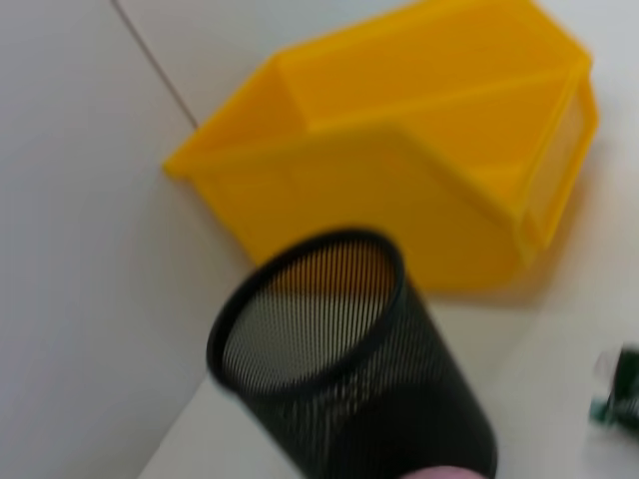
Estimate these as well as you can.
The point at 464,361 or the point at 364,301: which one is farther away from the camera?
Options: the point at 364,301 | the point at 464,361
the point at 464,361
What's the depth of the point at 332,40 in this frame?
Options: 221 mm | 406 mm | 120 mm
406 mm
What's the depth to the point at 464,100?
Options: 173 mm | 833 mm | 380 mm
380 mm
